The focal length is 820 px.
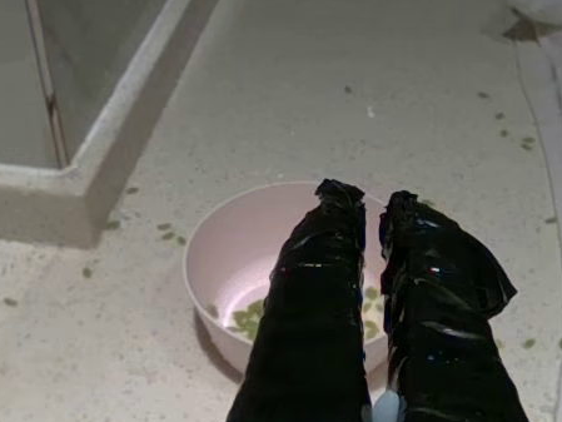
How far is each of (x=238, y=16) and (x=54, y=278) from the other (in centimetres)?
32.6

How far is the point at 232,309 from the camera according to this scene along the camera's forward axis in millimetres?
429

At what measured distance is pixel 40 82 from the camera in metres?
0.43

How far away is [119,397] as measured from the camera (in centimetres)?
39.1

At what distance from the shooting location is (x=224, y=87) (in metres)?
0.61

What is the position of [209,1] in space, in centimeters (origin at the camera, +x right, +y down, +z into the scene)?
(-5.8, -16.9, 70.0)

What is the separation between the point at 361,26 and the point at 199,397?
397 millimetres

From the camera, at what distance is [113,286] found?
0.45 m

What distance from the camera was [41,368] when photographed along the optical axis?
0.40 meters

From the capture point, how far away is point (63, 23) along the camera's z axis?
0.44 metres

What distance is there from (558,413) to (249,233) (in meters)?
0.18

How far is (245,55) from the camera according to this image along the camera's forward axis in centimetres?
65.0

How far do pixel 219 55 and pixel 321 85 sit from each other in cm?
8.6

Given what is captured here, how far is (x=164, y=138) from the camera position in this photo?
0.56 meters

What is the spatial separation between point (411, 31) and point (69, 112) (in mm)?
331

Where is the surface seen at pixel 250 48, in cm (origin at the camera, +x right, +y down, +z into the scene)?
(-2.3, -12.5, 66.1)

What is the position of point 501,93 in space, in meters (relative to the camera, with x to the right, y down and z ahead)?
(0.162, -0.084, 0.614)

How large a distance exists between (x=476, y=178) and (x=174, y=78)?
0.23m
